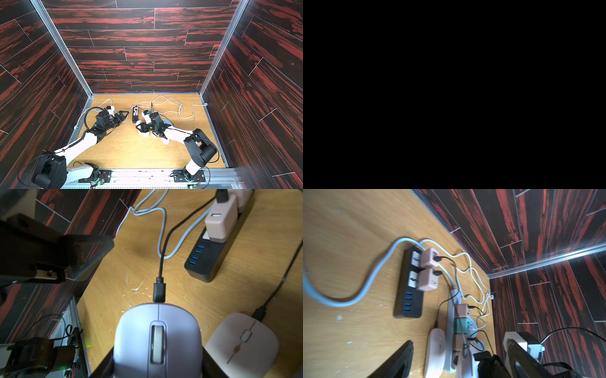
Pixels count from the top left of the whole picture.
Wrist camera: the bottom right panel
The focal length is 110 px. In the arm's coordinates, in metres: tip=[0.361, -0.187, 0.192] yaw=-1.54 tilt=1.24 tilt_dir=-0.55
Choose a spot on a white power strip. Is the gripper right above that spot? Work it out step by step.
White power strip: at (450, 319)
Going straight down, the gripper lands at: (370, 342)
Error right in the image ~ 0.189 m
Error up in the image ~ 0.054 m
Image right, in the arm's axes = (cos(yaw), sin(yaw)) = (cos(-1.54), sin(-1.54)) = (0.031, -1.000)
Image up, in the arm's axes = (-sin(yaw), cos(yaw)) = (1.000, 0.031)
Move = error right * image right + error up * image up = 0.189 * (0.031, -1.000) + 0.054 * (1.000, 0.031) = (0.060, -0.187) m
Goal = tip + move = (0.361, -0.187) + (0.060, -0.187) = (0.421, -0.374) m
Length of the move = sqrt(0.060**2 + (-0.187)**2) = 0.196 m
Lined up (within 0.02 m)? 0.196 >= 0.02, so no
